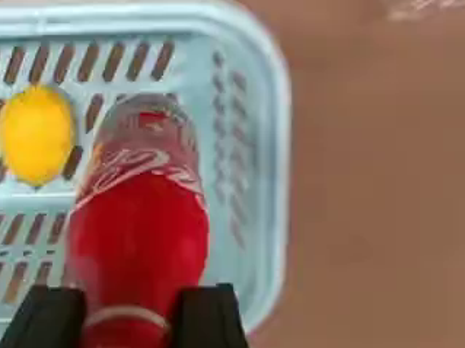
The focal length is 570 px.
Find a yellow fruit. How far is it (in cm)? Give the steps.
Location: (35, 133)
Endpoints: (36, 83), (36, 185)
Apparent size = 185 - 83 = 102 px
Physical size ~ 8.6 cm
Depth = focal length * physical size / apparent size = 570 * 8.6 / 102 = 48.1 cm
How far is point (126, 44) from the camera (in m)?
0.490
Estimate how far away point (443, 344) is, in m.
0.594
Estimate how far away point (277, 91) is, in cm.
31.9
